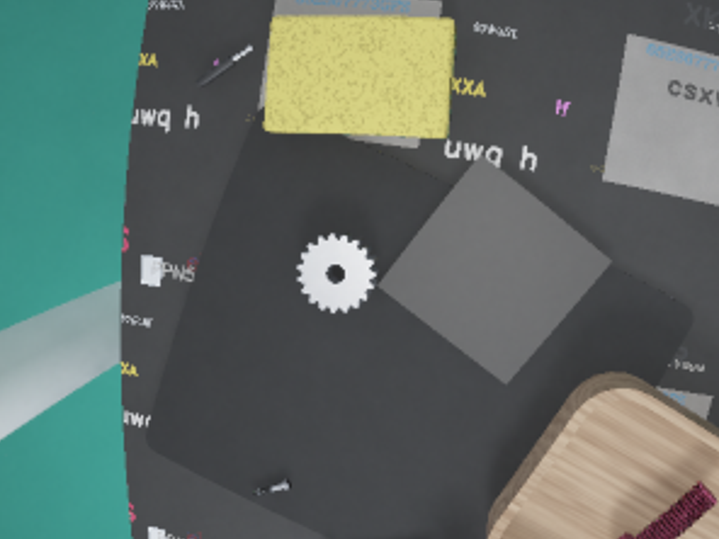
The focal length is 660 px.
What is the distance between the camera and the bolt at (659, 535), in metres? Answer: Looks like 0.349 metres.
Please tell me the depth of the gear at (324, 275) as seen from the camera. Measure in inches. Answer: About 14.7 inches.
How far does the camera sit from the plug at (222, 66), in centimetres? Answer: About 37.5 centimetres.
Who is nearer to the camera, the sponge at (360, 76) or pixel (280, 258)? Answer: The sponge at (360, 76), it seems.
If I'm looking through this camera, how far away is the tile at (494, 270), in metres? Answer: It's roughly 0.365 metres from the lens.
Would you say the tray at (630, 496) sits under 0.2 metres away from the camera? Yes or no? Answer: no
